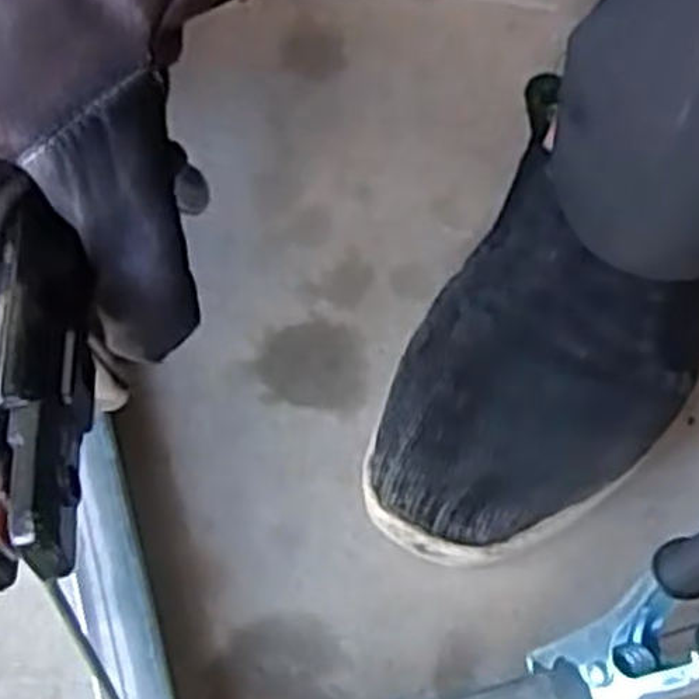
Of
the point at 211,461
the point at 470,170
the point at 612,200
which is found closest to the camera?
the point at 612,200

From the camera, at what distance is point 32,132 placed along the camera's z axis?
0.963 feet

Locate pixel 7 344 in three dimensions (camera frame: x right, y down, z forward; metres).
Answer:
(-0.088, -0.001, 0.274)

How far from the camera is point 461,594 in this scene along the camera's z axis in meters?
0.391

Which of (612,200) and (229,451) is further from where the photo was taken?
(229,451)

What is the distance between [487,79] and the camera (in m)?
0.523

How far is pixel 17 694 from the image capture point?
373mm

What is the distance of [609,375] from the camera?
0.389 m

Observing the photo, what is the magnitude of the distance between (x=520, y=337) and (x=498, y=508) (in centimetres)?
6.4

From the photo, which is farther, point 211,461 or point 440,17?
point 440,17

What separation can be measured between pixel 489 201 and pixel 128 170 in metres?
0.222

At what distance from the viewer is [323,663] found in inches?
14.88

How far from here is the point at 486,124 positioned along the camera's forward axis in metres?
0.508

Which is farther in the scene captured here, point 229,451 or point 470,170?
point 470,170

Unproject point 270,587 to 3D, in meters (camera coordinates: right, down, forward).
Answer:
(-0.030, 0.091, 0.392)

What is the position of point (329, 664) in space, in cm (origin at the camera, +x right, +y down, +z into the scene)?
(-0.8, 11.8, 37.8)

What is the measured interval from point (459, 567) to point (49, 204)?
19.8 cm

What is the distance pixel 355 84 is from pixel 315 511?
221mm

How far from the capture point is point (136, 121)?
308 mm

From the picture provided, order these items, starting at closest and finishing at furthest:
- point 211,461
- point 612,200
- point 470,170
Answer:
point 612,200
point 211,461
point 470,170

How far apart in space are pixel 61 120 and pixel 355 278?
188mm

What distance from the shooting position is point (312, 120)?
51.0 cm
